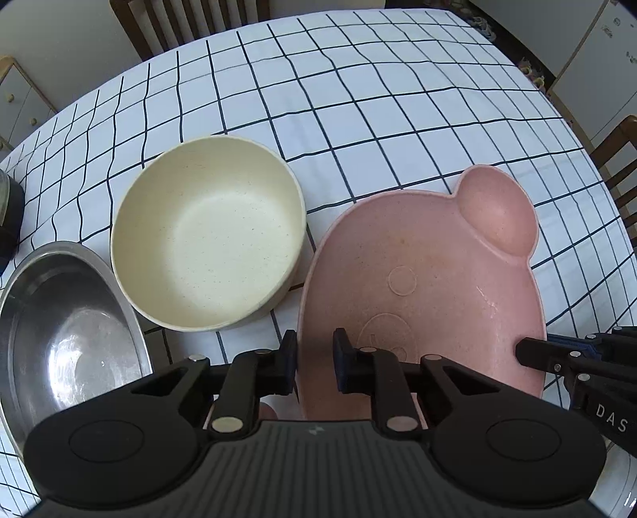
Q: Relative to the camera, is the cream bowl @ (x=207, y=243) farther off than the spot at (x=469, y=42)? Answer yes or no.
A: no
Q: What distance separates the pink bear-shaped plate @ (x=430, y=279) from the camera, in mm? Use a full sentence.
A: From the viewpoint of this photo, the pink bear-shaped plate @ (x=430, y=279) is 184 mm away.
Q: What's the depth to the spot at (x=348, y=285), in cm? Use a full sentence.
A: The z-distance from the camera to the spot at (x=348, y=285) is 17.1 cm.
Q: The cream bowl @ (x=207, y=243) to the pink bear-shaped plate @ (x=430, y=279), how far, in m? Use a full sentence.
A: The 3D distance between the cream bowl @ (x=207, y=243) and the pink bear-shaped plate @ (x=430, y=279) comes to 0.153 m.
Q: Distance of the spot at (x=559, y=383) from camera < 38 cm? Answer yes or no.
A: yes
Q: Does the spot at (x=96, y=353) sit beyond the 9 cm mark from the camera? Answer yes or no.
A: yes
